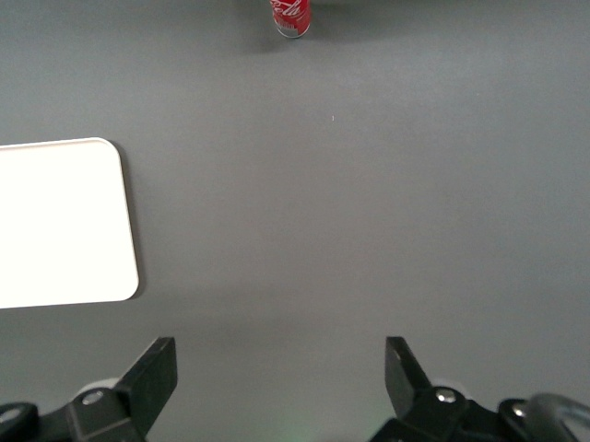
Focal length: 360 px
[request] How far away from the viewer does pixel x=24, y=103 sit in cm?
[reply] roughly 54.6 cm
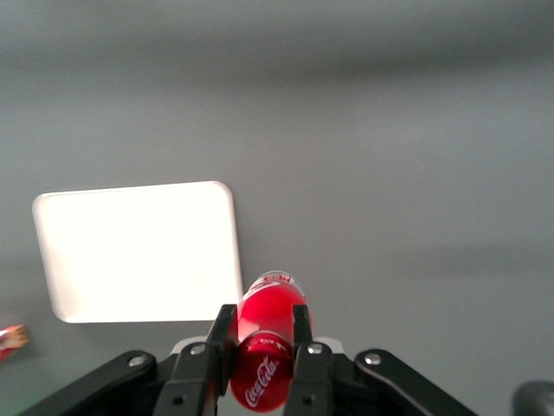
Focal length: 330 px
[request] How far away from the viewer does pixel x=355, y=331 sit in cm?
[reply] roughly 63.3 cm
